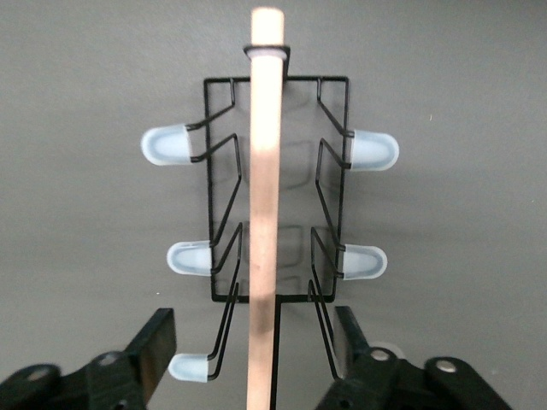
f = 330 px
the wooden rod at 262,214 lateral position vs fingertips (meters): right by 0.004
